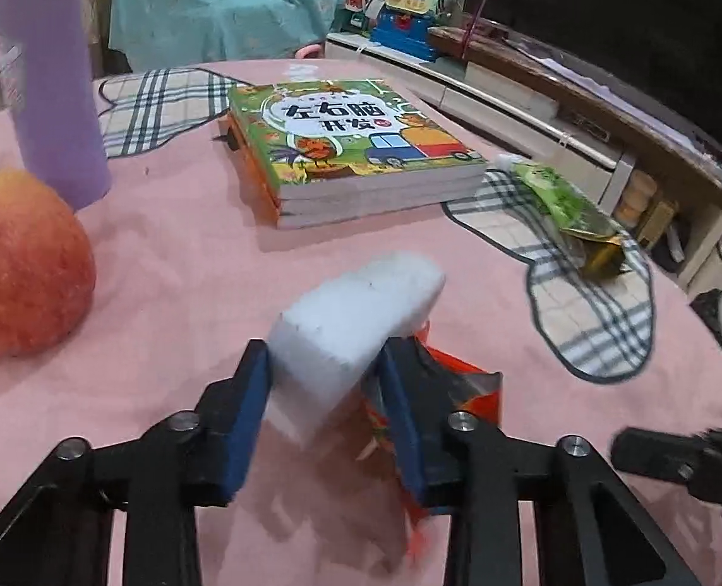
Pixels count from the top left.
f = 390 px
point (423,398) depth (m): 0.094
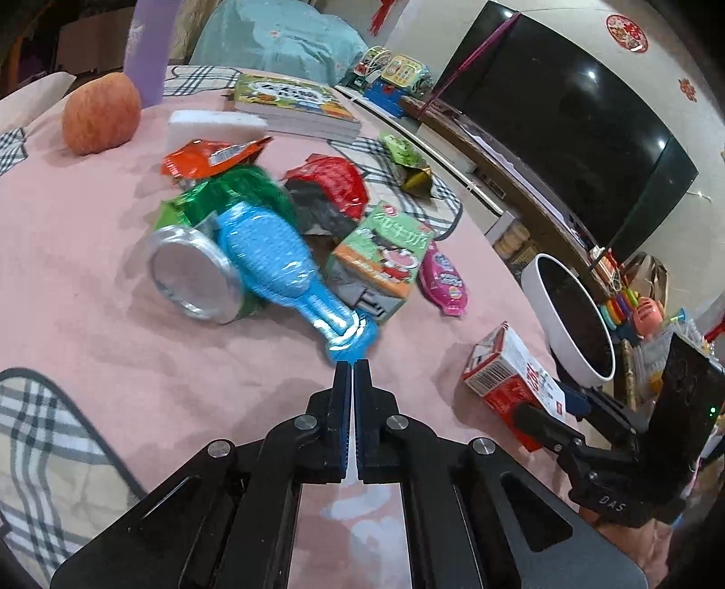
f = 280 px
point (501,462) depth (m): 0.057
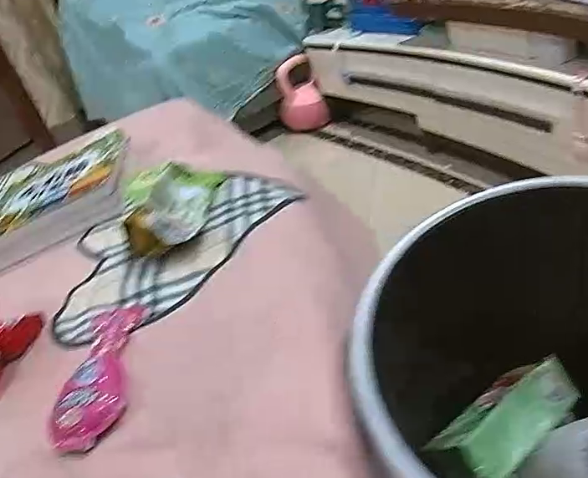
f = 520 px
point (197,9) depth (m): 1.625
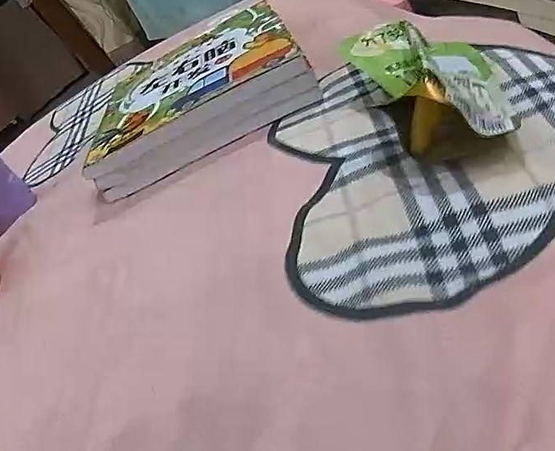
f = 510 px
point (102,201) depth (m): 0.343
